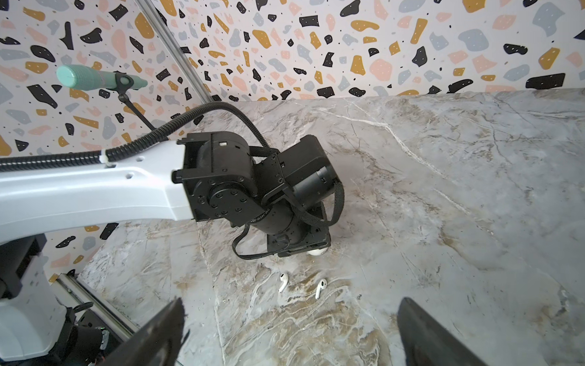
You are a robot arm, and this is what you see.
Is distance camera to the spot at pixel (397, 4) smaller than 20 centimetres? Yes or no? -> No
Which is the more faraway one, the spot at pixel (537, 57) or the spot at pixel (179, 103)? -> spot at pixel (179, 103)
is the camera less than 30 centimetres away from the spot at pixel (112, 237)
Yes or no? -> No
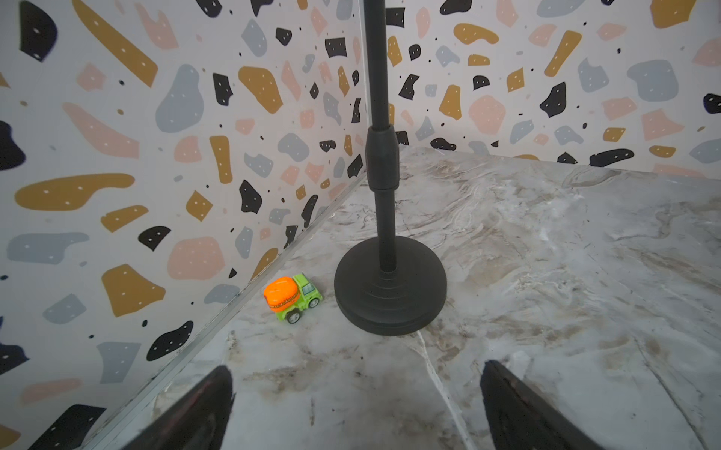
Is distance camera to the spot at pixel (452, 48) smaller than 30 centimetres? Yes or no? -> No
Which is the more faraway one, the spot at pixel (349, 267) or the spot at pixel (315, 200)? -> spot at pixel (315, 200)
is the camera less than 31 centimetres away from the spot at pixel (577, 386)
Yes or no? -> Yes
